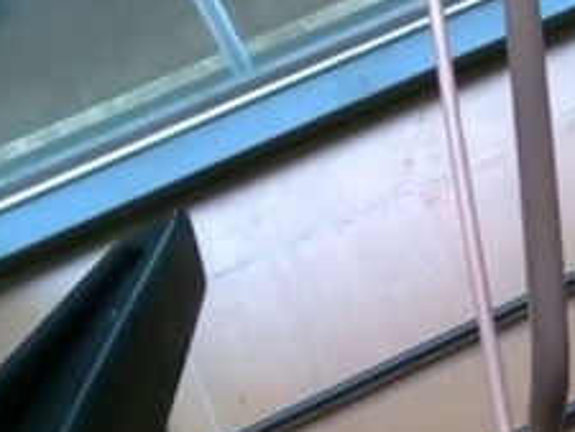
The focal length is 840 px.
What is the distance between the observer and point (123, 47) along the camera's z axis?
1.20 meters

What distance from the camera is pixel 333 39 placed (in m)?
1.33

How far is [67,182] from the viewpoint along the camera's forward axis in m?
1.38

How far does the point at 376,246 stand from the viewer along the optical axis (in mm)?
1302

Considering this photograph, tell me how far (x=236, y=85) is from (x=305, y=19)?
15.9 cm

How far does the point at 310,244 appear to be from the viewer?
132.7cm

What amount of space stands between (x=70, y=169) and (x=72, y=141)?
0.163 ft

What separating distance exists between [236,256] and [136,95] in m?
0.28

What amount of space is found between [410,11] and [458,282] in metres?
0.44

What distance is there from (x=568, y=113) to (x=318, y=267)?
47.7 centimetres

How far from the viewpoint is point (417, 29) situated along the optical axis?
1346 millimetres

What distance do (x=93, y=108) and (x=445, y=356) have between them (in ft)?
2.06

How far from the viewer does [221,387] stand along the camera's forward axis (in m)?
1.27

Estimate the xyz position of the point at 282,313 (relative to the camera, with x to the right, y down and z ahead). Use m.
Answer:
(-0.005, 0.147, 1.293)

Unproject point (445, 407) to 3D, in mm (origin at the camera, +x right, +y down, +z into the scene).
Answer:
(229, 278, 1182)

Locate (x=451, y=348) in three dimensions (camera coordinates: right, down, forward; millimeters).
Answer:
(243, 196, 1213)

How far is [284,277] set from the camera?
1315mm

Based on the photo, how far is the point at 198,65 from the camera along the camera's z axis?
4.210ft
